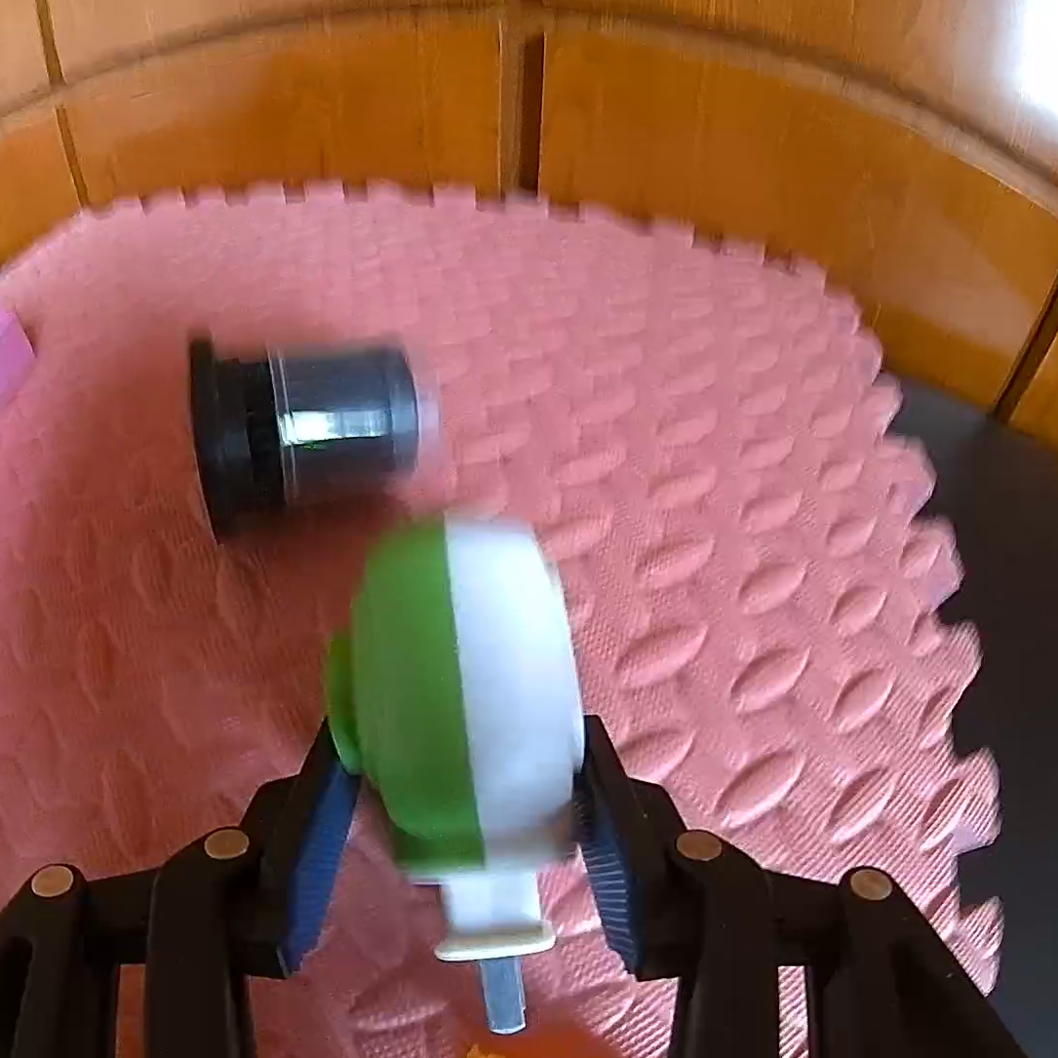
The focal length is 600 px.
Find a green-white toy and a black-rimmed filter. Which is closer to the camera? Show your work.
Green-white toy: pixel (454, 701), depth ≈ 8.4 cm
Black-rimmed filter: pixel (287, 428), depth ≈ 13.7 cm
Comparison: 8.4 < 13.7
Answer: green-white toy
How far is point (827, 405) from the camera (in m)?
0.211
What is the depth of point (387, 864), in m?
0.117
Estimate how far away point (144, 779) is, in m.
0.125
